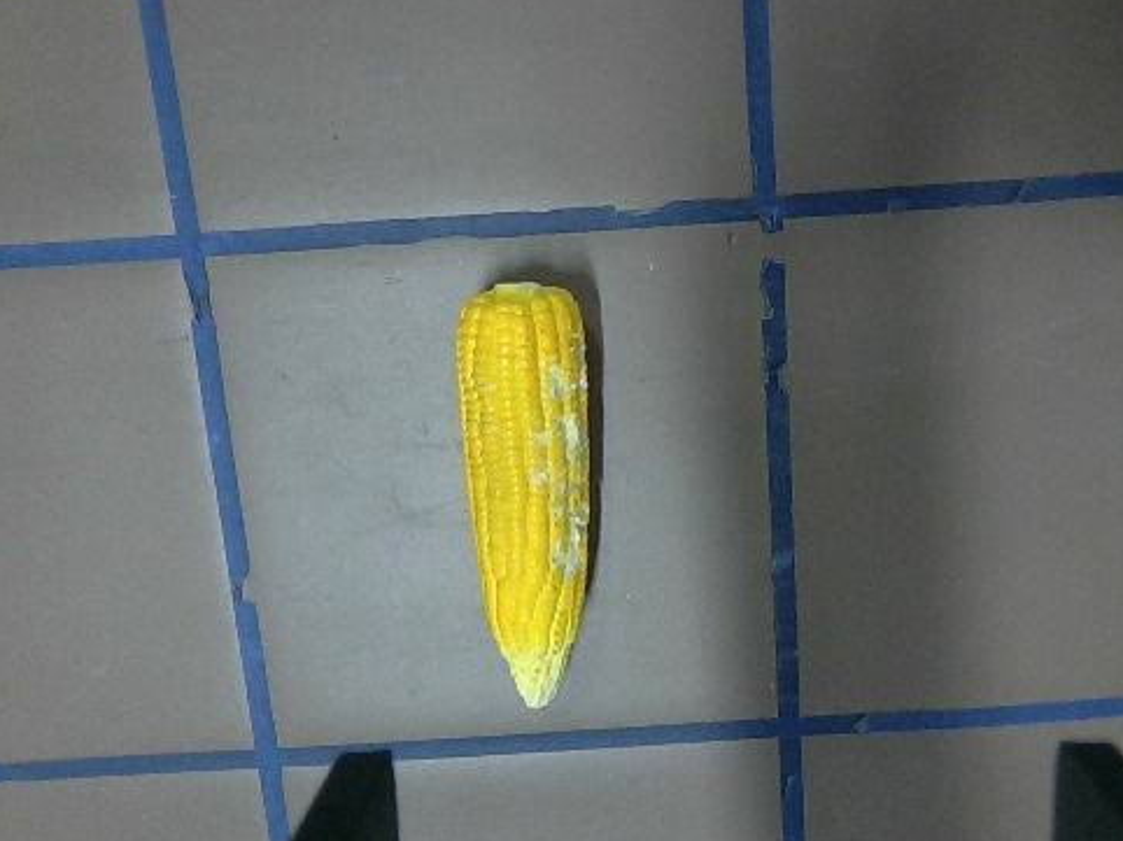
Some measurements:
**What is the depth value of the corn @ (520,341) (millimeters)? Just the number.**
410

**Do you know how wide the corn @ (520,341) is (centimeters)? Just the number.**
4.7

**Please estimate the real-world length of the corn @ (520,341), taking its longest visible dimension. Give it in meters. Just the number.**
0.181

